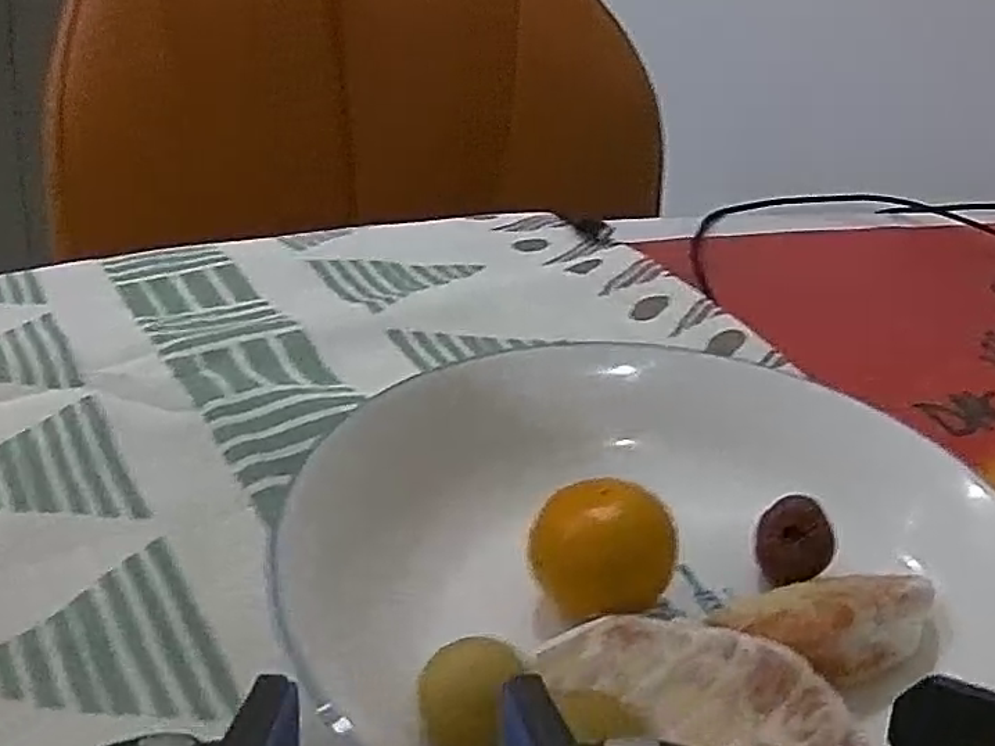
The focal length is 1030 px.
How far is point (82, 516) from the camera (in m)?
0.297
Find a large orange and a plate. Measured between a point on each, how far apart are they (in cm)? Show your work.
Large orange: at (602, 538), depth ≈ 25.3 cm
Plate: at (401, 538), depth ≈ 27.1 cm
Difference in the image plane ≈ 5.0 cm
Depth difference = 27.1 - 25.3 = 1.8 cm
Total distance = √(difference in the image plane² + depth difference²) = √(5.0² + 1.8²) = 5.3 cm
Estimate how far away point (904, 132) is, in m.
0.886
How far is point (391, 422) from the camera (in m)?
0.288
